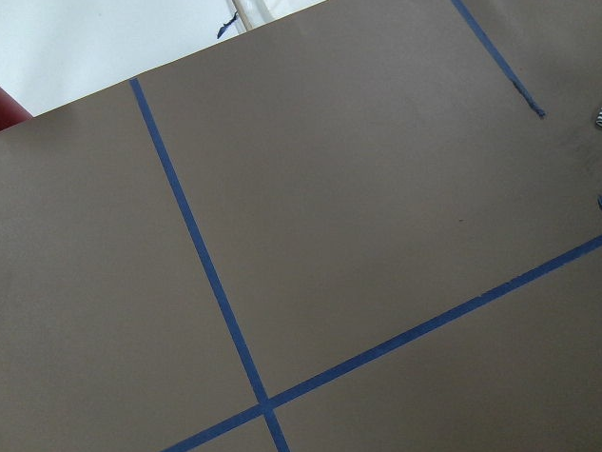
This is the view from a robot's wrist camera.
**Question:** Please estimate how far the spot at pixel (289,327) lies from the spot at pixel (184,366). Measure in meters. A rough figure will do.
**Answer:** 0.11 m.

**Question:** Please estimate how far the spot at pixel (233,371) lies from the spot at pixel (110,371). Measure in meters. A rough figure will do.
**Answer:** 0.12 m.

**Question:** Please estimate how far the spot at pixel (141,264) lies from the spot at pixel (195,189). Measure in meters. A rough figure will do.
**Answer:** 0.10 m.

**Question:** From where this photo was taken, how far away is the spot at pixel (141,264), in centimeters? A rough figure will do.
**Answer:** 46 cm.

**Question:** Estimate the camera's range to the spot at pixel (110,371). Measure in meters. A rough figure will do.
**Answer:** 0.43 m.

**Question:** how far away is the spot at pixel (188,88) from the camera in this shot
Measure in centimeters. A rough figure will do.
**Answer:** 52 cm.

